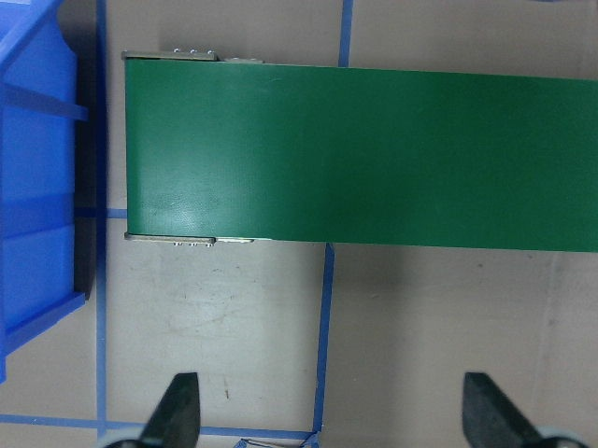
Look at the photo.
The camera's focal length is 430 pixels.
**quick check: the spot at pixel x=206, y=206 or the spot at pixel x=170, y=298 closer to cam?**
the spot at pixel x=206, y=206

**Checking: how far is the spot at pixel x=178, y=273 from my camera right now in cm?**
45.7 cm

**how far behind the spot at pixel x=209, y=154, depth-wise, is the spot at pixel x=163, y=320 in cm?**
9.2 cm

**Range to the spot at pixel x=492, y=422 in cm?**
12.3 cm

